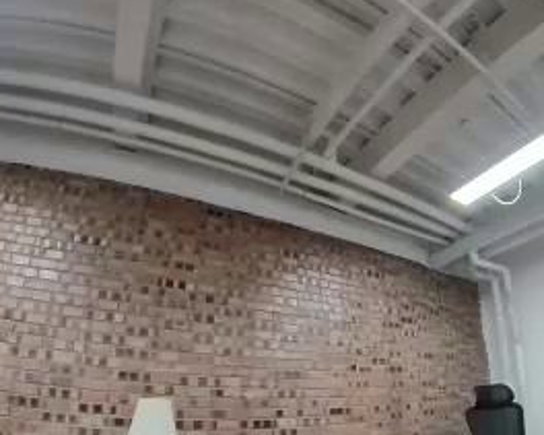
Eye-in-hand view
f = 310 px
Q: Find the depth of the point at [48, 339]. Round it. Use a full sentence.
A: Along the camera's viewing axis, the point at [48, 339] is 1.3 m out.
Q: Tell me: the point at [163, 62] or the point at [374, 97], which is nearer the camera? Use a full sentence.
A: Of the point at [163, 62] and the point at [374, 97], the shallower in depth is the point at [374, 97].
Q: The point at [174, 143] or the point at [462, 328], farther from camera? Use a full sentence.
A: Of the point at [174, 143] and the point at [462, 328], the camera is farther from the point at [462, 328].
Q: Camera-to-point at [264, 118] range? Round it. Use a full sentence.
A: Relative to the camera, the point at [264, 118] sits at a depth of 2.2 m.
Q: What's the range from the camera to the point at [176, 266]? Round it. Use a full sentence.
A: The distance between the camera and the point at [176, 266] comes out to 1.8 m.
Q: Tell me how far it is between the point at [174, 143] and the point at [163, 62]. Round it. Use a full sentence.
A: Between the point at [174, 143] and the point at [163, 62], the distance is 0.5 m.
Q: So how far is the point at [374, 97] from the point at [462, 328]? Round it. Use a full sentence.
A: The segment joining the point at [374, 97] and the point at [462, 328] has a length of 2.2 m.
